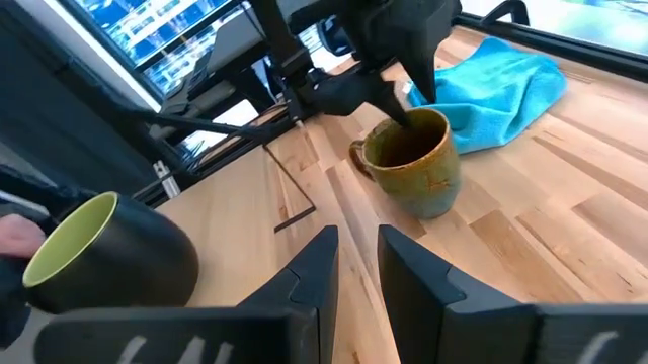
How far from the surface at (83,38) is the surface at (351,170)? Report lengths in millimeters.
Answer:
3780 mm
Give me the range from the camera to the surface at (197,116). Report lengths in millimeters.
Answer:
1056 mm
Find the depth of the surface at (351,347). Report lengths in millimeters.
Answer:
353 mm
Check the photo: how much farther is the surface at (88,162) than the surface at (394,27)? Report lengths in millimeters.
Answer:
2426 mm
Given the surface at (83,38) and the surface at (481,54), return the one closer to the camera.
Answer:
the surface at (481,54)
